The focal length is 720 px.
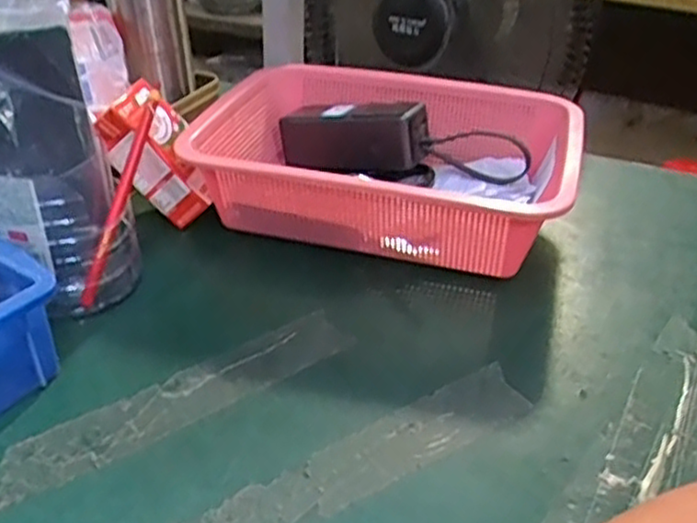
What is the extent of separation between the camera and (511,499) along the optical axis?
0.386 metres

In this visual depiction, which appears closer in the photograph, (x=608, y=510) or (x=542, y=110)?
(x=608, y=510)

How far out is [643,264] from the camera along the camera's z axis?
0.566 meters

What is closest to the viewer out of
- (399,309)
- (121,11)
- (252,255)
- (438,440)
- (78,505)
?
(78,505)

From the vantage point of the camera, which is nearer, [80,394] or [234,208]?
[80,394]

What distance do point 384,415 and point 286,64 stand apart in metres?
0.367

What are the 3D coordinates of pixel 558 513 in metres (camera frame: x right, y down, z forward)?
(0.110, 0.132, 0.380)

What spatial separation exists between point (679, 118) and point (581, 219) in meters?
1.305

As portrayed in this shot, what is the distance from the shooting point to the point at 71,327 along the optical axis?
495mm

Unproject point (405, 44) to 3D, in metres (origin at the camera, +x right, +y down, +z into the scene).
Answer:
(0.062, -0.238, 0.798)

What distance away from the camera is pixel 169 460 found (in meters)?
0.401

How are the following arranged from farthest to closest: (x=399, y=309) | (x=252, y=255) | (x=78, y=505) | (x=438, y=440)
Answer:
(x=252, y=255) → (x=399, y=309) → (x=438, y=440) → (x=78, y=505)

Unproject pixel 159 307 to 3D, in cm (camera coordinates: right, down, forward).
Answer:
(-13.6, 3.4, 52.3)

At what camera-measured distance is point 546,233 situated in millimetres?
602

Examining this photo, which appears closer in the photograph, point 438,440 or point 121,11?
point 438,440

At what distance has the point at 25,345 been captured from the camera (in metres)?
0.421

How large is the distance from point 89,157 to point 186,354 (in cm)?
15.1

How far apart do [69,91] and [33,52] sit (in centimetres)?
3.2

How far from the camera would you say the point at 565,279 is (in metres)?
0.549

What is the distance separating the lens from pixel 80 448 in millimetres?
408

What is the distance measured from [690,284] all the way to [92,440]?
0.431 meters

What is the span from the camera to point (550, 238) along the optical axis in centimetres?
59.1

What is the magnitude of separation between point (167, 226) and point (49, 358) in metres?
0.175
